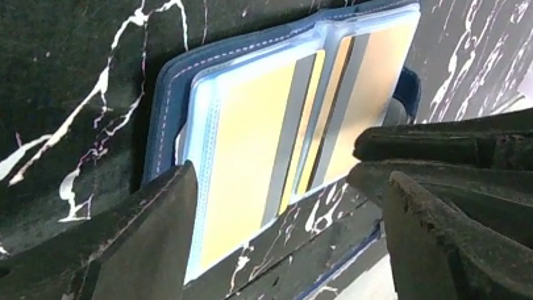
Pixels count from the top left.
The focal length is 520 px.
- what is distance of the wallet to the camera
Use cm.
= 18.4
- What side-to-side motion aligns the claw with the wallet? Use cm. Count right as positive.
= -0.7
